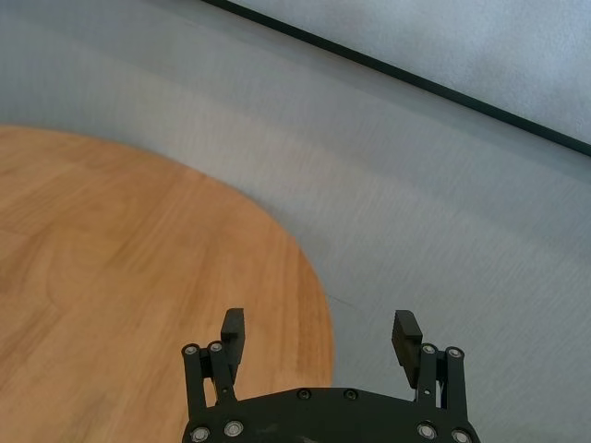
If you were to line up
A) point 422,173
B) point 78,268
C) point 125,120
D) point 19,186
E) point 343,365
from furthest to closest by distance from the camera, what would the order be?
point 343,365, point 125,120, point 422,173, point 19,186, point 78,268

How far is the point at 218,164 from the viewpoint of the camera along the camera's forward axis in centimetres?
58.7

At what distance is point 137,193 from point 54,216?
0.363ft

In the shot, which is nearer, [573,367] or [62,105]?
[573,367]

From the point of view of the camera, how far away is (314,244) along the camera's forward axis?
598 millimetres

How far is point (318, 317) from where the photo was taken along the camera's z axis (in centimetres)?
38.9

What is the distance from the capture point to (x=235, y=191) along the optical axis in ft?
1.907

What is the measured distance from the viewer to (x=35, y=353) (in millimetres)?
256

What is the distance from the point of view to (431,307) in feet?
1.925

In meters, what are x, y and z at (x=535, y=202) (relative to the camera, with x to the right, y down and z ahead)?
(0.318, -0.028, 0.480)

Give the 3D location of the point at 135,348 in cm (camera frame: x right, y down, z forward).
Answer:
(-12.6, 9.8, 28.5)

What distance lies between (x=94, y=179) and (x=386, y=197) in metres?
0.401

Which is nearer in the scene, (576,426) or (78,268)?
(78,268)

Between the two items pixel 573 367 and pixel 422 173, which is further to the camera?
pixel 573 367

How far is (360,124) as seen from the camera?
50.2 centimetres

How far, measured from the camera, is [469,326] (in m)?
0.582

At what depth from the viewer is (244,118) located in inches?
21.46

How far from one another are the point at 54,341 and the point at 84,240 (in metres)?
0.131

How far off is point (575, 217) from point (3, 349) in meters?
0.620

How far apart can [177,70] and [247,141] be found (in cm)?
14.6

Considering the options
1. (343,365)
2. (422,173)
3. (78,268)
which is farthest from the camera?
(343,365)

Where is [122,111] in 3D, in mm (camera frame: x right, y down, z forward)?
(-284, -185, 594)

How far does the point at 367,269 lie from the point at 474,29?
0.358m
